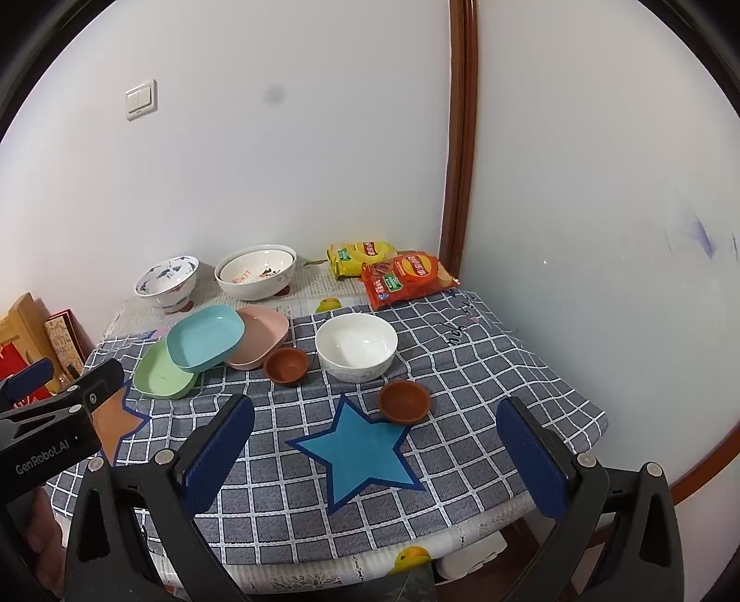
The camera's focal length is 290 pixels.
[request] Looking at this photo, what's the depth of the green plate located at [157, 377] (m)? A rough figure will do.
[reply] 0.40 meters
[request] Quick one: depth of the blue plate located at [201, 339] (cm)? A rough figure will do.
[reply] 44 centimeters
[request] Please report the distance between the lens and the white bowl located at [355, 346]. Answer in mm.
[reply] 458 millimeters
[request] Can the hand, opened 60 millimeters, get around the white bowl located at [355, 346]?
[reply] No
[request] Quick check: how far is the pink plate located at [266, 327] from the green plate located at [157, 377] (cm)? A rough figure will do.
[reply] 24 centimeters
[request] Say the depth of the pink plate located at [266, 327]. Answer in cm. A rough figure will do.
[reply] 51 centimeters
